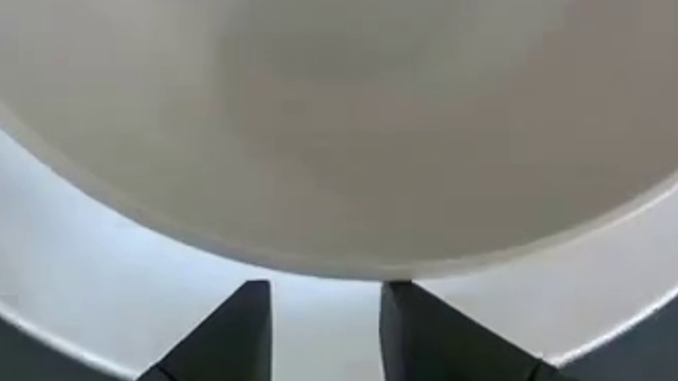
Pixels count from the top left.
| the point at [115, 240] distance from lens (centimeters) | 16 |
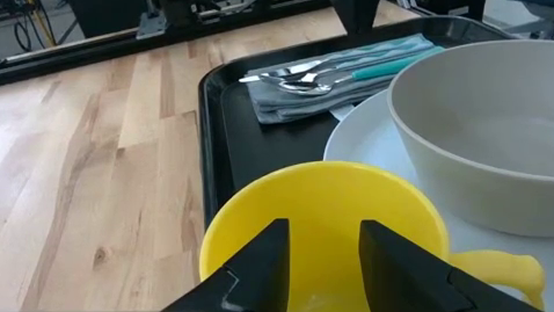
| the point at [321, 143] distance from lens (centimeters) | 34 |
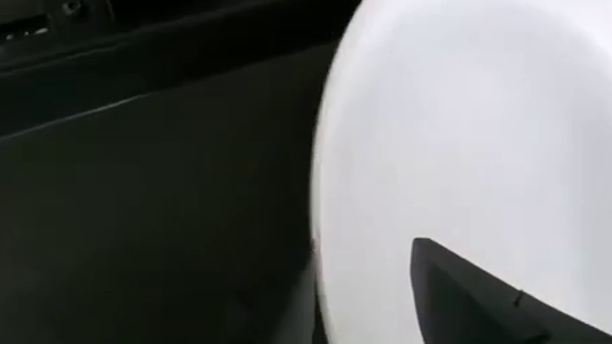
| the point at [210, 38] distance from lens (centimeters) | 17 |
